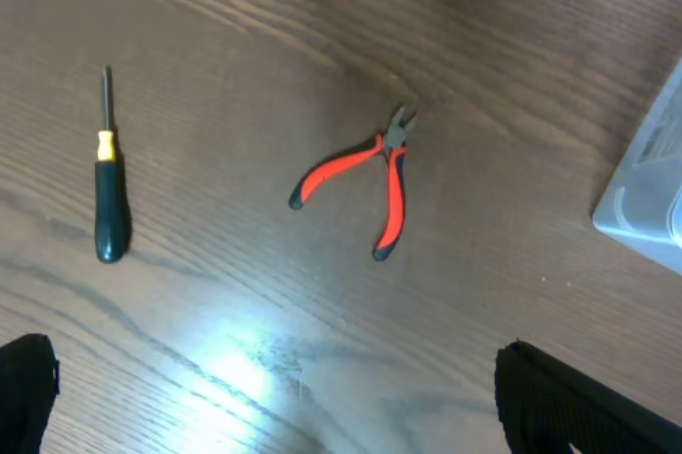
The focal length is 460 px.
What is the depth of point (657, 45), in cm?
31.8
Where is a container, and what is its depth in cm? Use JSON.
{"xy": [657, 214], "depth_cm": 24.6}
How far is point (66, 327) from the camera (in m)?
0.35
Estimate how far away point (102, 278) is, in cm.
35.2
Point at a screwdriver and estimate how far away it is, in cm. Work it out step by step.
Position in the image: (111, 235)
Edges: (111, 70), (111, 263)
Apparent size = 263 - 70 = 193 px
Actual size: about 15.1 cm
Distance from the camera = focal length * actual size / apparent size = 460 * 15.1 / 193 = 36.0 cm
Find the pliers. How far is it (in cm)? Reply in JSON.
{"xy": [387, 144], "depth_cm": 32.9}
